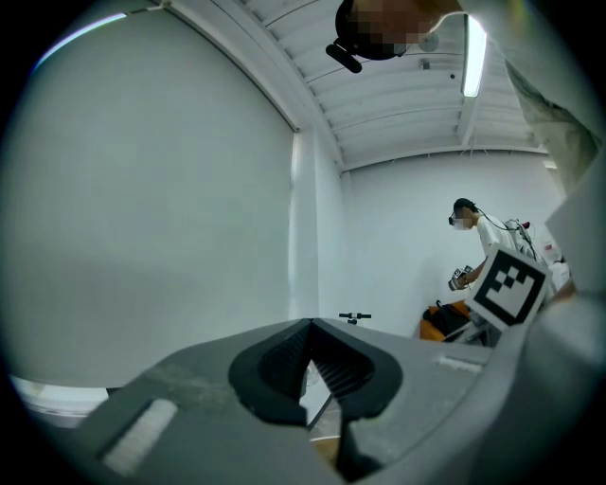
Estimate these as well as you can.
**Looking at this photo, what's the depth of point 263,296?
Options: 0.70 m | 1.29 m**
0.70 m

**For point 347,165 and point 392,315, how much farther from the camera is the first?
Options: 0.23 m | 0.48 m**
0.48 m

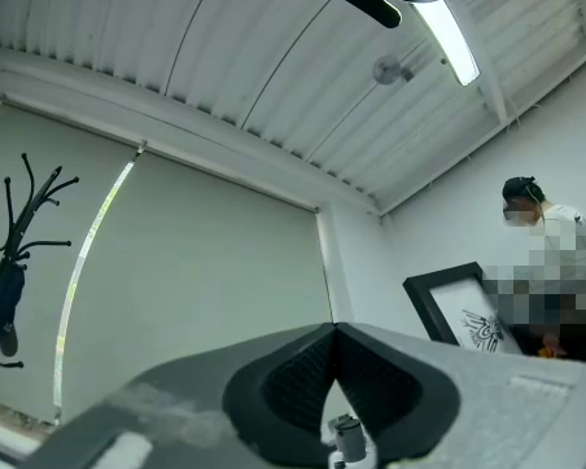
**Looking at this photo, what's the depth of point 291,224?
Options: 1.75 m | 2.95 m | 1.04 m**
1.75 m

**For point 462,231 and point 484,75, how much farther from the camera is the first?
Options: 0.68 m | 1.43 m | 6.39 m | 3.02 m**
0.68 m

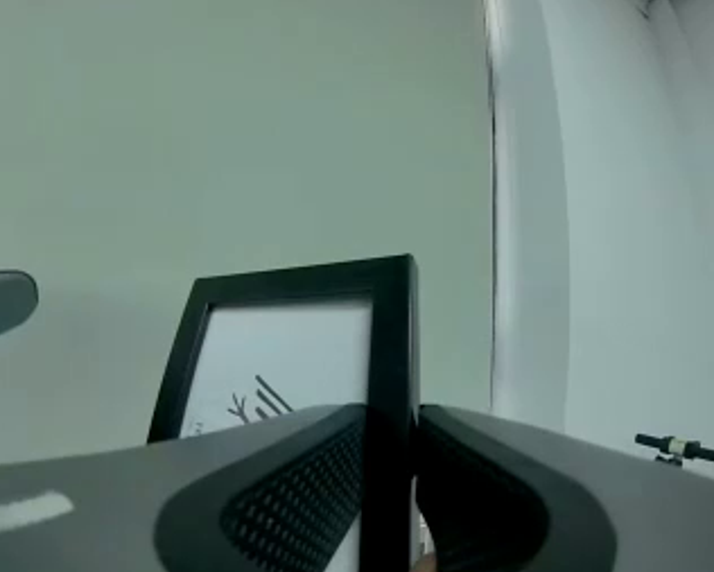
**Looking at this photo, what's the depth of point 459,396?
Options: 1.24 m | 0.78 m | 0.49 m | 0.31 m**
0.78 m

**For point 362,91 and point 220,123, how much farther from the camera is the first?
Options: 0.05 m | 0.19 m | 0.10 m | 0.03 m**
0.10 m

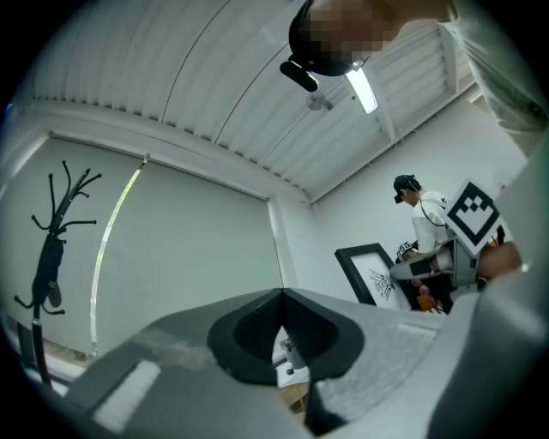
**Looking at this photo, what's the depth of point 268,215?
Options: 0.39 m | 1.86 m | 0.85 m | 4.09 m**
1.86 m

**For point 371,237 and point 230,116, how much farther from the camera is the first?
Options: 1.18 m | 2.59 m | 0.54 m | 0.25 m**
0.54 m

